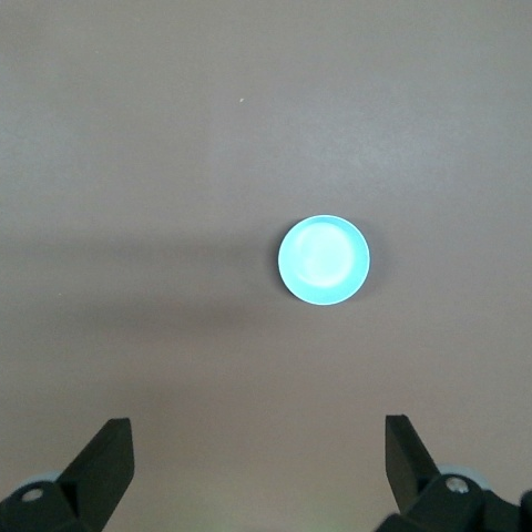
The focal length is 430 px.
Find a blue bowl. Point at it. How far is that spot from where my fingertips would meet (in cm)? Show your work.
Where the fingertips would meet: pixel (259, 423), depth ≈ 16.4 cm
Blue bowl: pixel (323, 261), depth ≈ 59.8 cm
Forward = object depth - fingertip depth = 59.8 - 16.4 = 43.4 cm
Right of the fingertips ≈ 6.0 cm
Down from the fingertips ≈ -6.9 cm
Total distance = √(forward² + right² + down²) = √(43.4² + 6.0² + (-6.9)²) = 44.4 cm
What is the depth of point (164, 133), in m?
0.578
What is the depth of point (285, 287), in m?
0.614
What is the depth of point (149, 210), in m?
0.597
